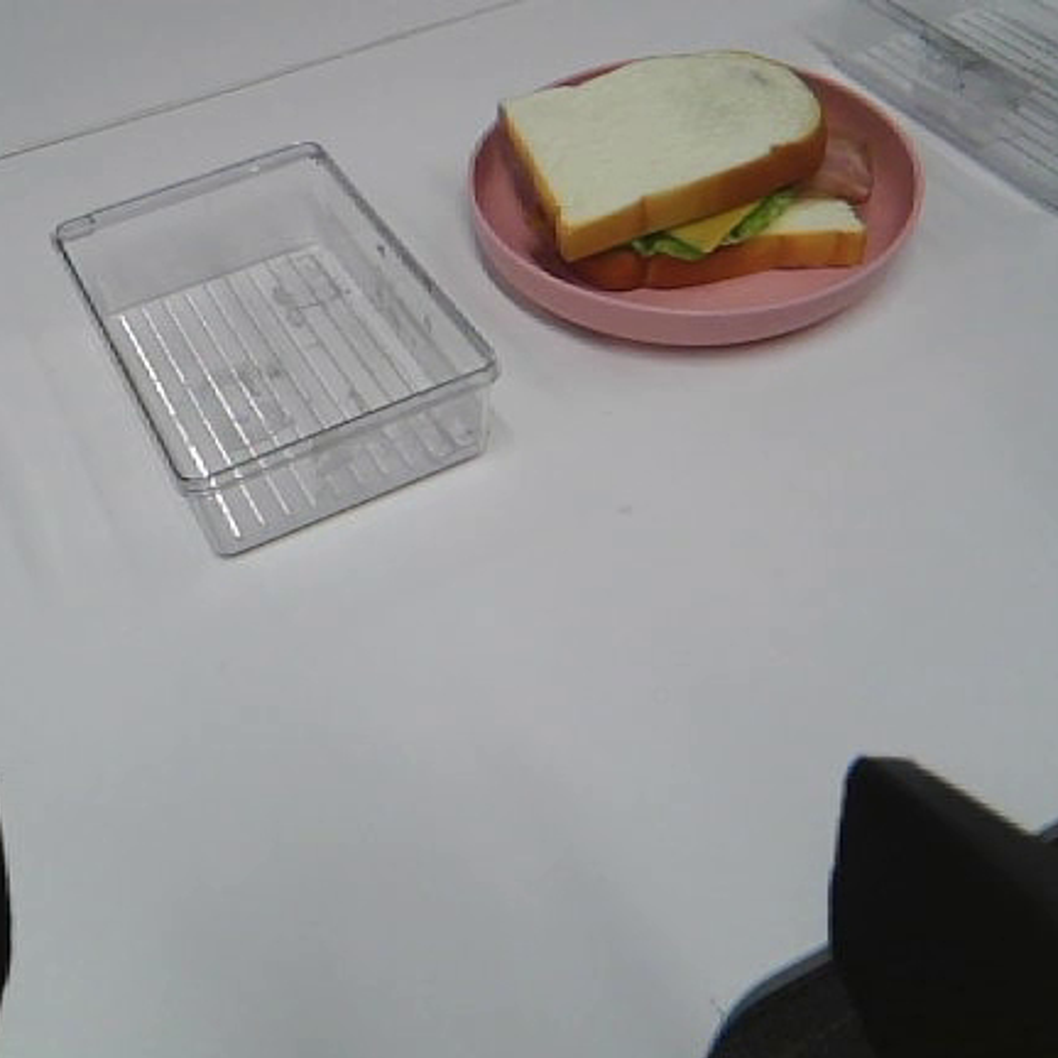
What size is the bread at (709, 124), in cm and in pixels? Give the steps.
Actual size ≈ 13.1 cm
Opposite edges: (533, 183), (810, 91)
Size in the image = √((810 − 533)² + (183 − 91)²) = 292 px
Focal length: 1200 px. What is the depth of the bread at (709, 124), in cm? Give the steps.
Distance from the camera = focal length × actual size / size in the image = 1200 × 13.1 / 292 = 53.8 cm
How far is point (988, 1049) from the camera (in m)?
0.094
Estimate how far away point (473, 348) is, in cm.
47.7
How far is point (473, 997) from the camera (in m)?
0.355
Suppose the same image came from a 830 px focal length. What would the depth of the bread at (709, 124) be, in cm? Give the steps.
Distance from the camera = focal length × actual size / size in the image = 830 × 13.1 / 292 = 37.2 cm
